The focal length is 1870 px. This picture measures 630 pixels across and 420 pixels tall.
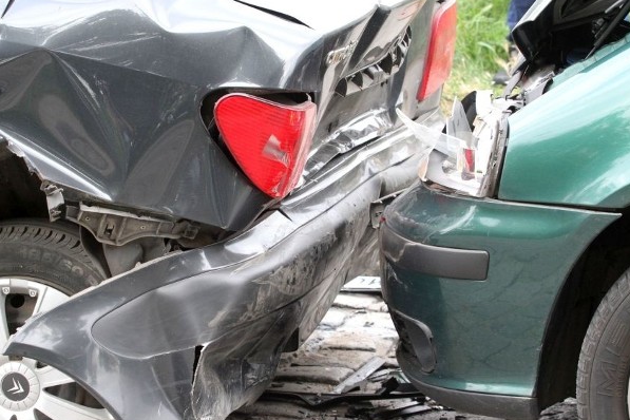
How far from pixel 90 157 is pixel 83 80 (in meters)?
0.18

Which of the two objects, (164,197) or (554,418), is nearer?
(164,197)

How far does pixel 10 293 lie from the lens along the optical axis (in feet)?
15.7

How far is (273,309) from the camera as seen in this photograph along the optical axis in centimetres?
465

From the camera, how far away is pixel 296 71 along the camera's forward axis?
4.38 meters

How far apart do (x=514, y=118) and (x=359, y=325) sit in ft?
9.86

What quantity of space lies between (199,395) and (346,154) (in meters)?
1.21

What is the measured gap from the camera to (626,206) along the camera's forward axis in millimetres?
4259

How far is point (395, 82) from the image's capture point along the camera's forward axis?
5991 mm

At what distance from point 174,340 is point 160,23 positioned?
29.6 inches

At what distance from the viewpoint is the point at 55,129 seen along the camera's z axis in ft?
14.5

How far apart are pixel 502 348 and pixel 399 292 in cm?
41

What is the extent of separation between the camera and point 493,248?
448 cm

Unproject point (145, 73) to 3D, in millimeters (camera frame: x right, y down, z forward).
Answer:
(-398, -320, 4380)

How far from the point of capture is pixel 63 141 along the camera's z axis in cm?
443

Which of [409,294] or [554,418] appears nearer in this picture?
[409,294]

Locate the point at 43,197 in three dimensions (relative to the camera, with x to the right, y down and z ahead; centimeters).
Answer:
(-72, -3, 496)

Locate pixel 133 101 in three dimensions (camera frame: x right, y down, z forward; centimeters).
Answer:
(-43, -25, 439)

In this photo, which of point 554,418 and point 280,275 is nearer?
point 280,275

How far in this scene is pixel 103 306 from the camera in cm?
443

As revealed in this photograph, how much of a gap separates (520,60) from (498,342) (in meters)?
1.49
